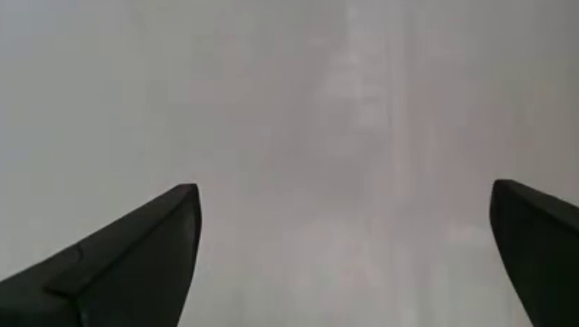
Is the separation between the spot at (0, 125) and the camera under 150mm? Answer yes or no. No.
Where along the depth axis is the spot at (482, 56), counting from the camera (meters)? 0.30
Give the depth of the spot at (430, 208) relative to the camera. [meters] 0.26
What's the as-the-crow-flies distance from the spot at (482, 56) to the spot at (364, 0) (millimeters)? 88
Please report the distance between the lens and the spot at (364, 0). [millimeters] 315
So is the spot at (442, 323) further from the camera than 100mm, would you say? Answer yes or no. Yes.
